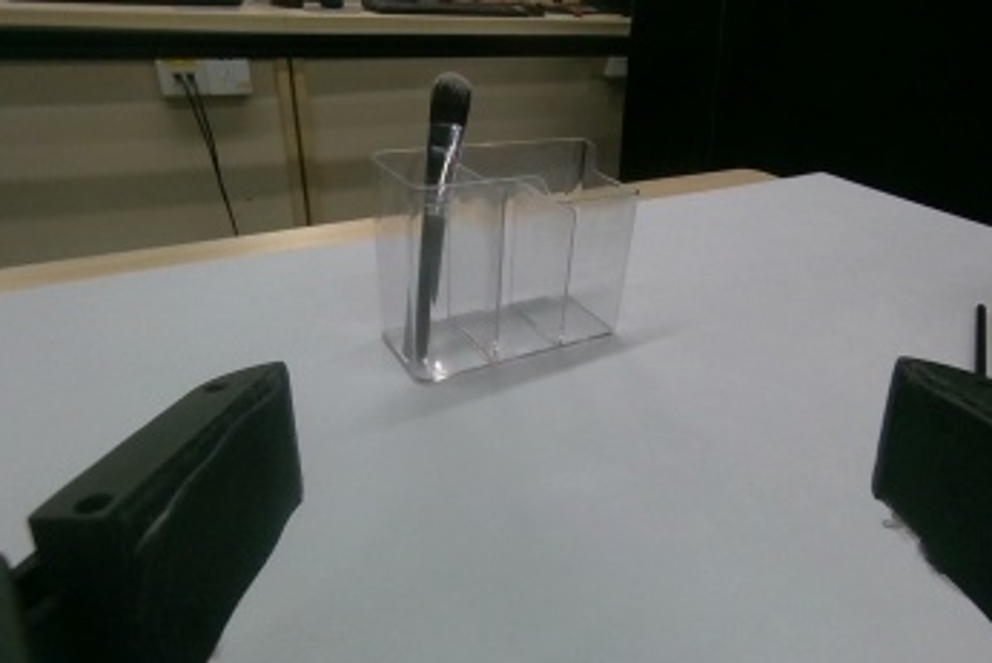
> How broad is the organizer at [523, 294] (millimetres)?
130 millimeters
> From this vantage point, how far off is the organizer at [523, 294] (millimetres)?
The camera is 313 millimeters from the organizer at [523, 294].
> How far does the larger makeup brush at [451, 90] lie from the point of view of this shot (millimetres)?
Around 300 millimeters.
